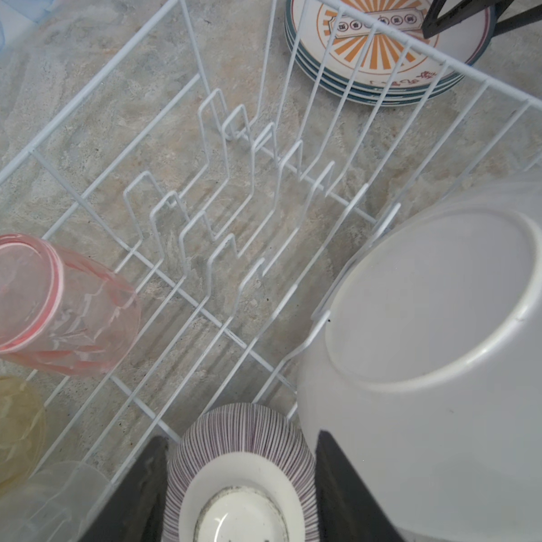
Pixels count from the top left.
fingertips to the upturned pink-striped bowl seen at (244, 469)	0.094 m
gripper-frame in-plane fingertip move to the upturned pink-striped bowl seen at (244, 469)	0.007 m right and 0.081 m down
